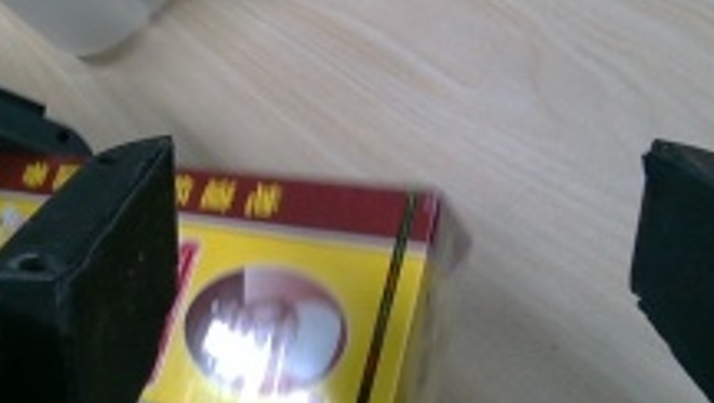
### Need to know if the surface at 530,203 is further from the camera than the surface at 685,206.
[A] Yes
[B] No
A

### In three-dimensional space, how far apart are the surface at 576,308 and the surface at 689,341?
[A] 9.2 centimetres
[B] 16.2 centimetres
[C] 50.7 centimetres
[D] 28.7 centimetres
A

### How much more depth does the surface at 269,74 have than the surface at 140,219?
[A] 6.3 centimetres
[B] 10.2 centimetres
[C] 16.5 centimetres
C

